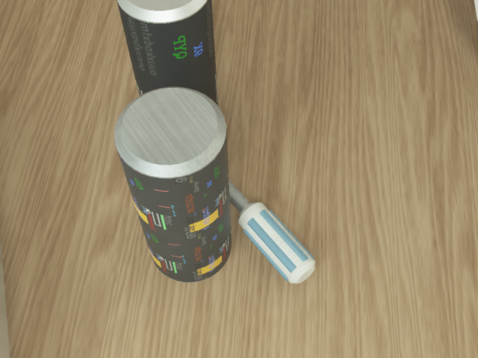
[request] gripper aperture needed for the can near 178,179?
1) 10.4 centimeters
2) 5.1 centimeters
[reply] 2)
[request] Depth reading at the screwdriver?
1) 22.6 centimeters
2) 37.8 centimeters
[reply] 2)
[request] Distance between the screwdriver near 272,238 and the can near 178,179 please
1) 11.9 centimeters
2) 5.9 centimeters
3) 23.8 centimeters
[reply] 1)
